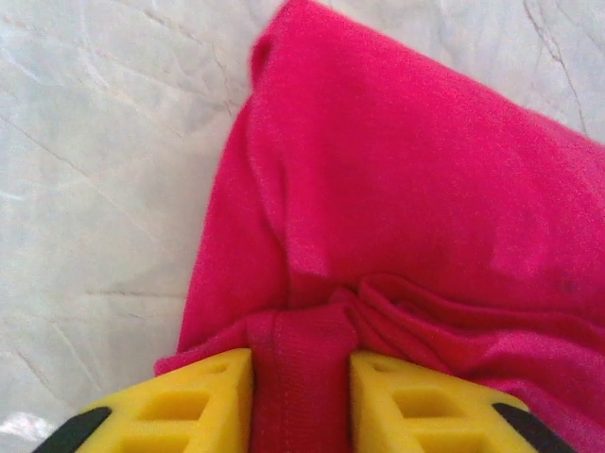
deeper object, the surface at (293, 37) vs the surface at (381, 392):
the surface at (293, 37)
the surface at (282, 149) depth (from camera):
94mm
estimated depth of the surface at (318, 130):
97mm
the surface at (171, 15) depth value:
90mm
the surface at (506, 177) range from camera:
106mm
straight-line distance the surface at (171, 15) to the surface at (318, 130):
46mm
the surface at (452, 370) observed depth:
94mm
